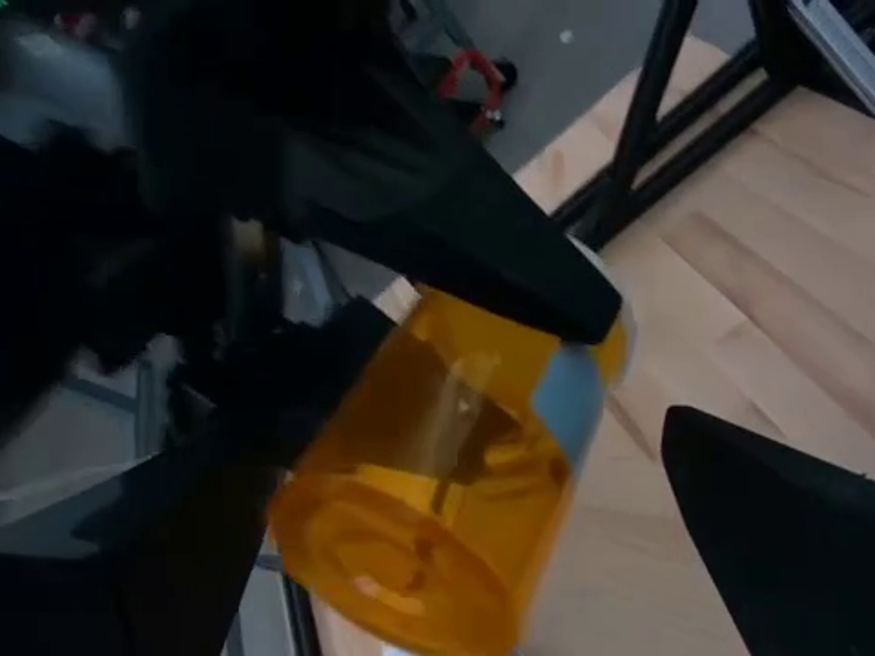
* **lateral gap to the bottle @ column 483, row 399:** 0.2 centimeters to the left.
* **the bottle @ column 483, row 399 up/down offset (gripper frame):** 1.3 centimeters up.
